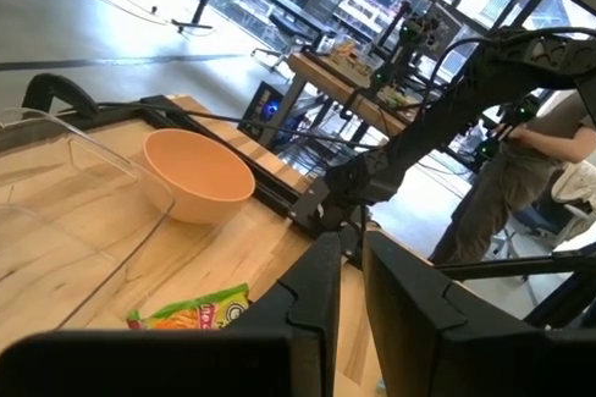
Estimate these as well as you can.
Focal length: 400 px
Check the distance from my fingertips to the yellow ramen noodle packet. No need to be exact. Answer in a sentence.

The yellow ramen noodle packet is located 0.30 metres from the end effector's fingertips.

